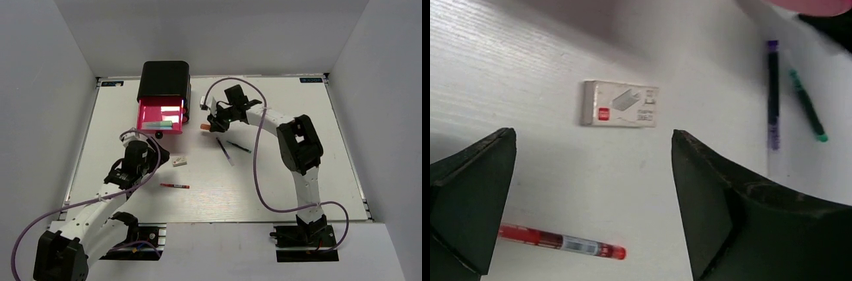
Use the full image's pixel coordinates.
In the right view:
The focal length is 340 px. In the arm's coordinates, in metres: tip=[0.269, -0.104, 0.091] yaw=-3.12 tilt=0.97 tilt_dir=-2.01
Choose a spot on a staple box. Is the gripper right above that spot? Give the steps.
Staple box: at (621, 104)
Going straight down, the gripper lands at: (528, 119)
Gap right in the picture ≈ 0.060 m
Gap up in the picture ≈ 0.009 m
Picture right, in the arm's axes = (cos(yaw), sin(yaw)) = (cos(-3.12), sin(-3.12)) = (-1.000, -0.022)
Picture up, in the arm's axes = (-sin(yaw), cos(yaw)) = (0.022, -1.000)
Move = gap right × picture right + gap up × picture up = 0.060 × (-1.000, -0.022) + 0.009 × (0.022, -1.000) = (-0.060, -0.010) m
Goal = tip + move = (0.269, -0.104) + (-0.060, -0.010) = (0.209, -0.114) m
Length of the move = √((-0.060)² + (-0.010)²) = 0.061 m
Lined up (within 0.02 m)? 0.061 ≥ 0.02, so no
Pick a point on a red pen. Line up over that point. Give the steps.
Red pen: at (562, 243)
Going straight down, the gripper lands at: (528, 119)
Gap right in the picture ≈ 0.022 m
Gap up in the picture ≈ -0.087 m
Picture right, in the arm's axes = (cos(yaw), sin(yaw)) = (cos(-3.12), sin(-3.12)) = (-1.000, -0.022)
Picture up, in the arm's axes = (-sin(yaw), cos(yaw)) = (0.022, -1.000)
Move = gap right × picture right + gap up × picture up = 0.022 × (-1.000, -0.022) + (-0.087) × (0.022, -1.000) = (-0.024, 0.087) m
Goal = tip + move = (0.269, -0.104) + (-0.024, 0.087) = (0.245, -0.017) m
Length of the move = √((-0.024)² + 0.087²) = 0.090 m
Lined up before moving (within 0.02 m)? 0.090 ≥ 0.02, so no
